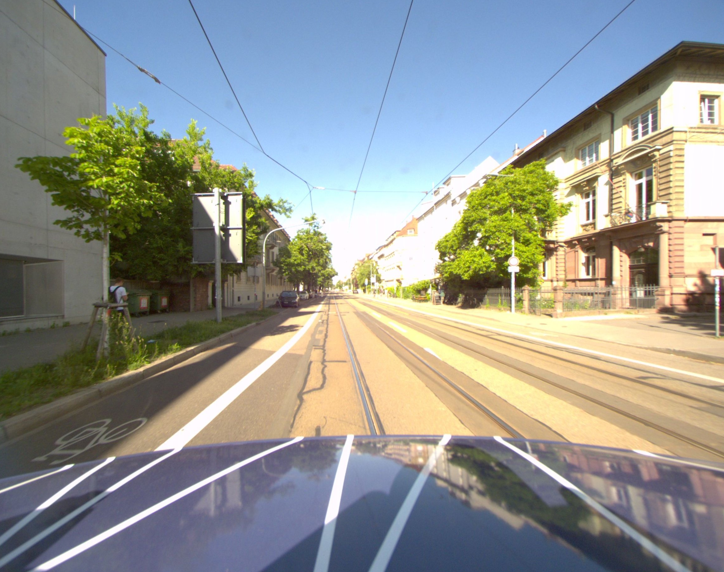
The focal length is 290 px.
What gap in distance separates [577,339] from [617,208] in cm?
1219

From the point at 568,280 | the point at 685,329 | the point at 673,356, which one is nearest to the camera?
the point at 673,356

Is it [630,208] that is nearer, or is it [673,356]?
[673,356]

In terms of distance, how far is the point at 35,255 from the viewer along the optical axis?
947 centimetres

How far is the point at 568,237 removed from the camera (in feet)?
72.0

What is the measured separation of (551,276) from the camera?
22.4 meters

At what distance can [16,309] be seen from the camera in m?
9.12

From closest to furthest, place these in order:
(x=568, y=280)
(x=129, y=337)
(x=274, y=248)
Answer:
(x=129, y=337) → (x=568, y=280) → (x=274, y=248)

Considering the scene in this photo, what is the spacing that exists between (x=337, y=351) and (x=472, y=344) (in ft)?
14.1

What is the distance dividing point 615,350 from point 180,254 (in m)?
19.0

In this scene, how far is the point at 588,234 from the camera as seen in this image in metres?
20.5

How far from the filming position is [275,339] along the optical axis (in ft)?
31.9

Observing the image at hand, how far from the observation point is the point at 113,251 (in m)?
16.0

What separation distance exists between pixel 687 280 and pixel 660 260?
1.56 metres

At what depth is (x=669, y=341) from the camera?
983 cm

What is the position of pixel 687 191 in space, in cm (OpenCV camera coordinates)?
(1657, -481, 1544)

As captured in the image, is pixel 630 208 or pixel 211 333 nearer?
pixel 211 333

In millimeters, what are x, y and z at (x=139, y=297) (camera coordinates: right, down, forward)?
(-11286, 595, 14010)

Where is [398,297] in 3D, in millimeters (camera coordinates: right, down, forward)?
(6142, 2000, 50270)

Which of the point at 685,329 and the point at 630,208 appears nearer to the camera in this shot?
the point at 685,329

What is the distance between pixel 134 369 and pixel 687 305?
2326 cm

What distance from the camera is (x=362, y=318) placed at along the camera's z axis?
17092 mm

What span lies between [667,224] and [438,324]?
1283cm
